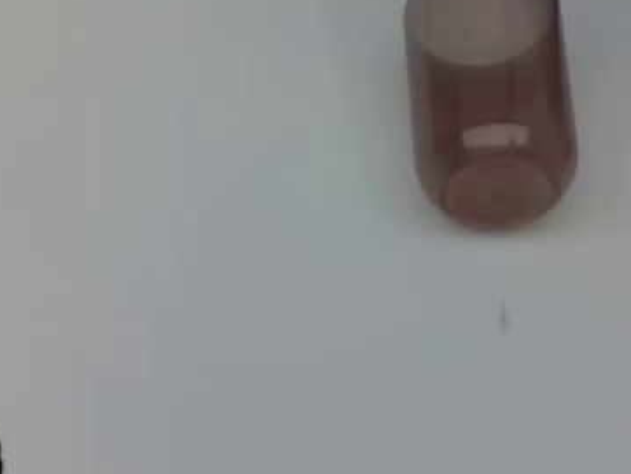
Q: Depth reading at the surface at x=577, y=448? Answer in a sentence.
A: The depth is 37.0 cm.
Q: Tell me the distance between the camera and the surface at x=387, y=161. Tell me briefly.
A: 44.6 cm or so.
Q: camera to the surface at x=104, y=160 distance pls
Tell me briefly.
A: 45.0 cm.
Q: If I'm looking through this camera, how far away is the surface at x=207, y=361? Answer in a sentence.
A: It's 39.3 cm away.
